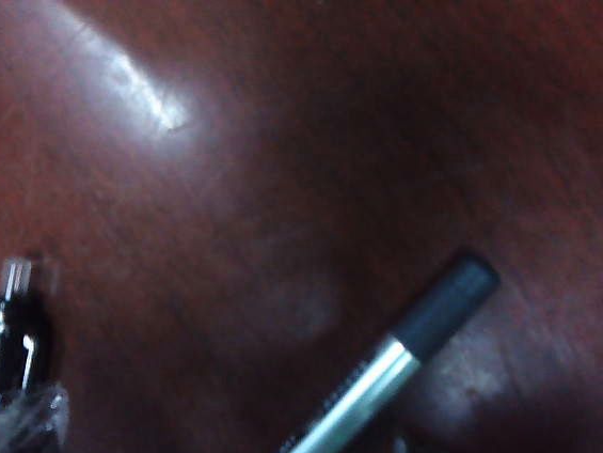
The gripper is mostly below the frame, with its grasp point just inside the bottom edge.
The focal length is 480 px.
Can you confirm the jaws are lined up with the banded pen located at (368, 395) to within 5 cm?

Yes

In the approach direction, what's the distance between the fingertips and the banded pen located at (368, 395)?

Roughly 0.6 cm

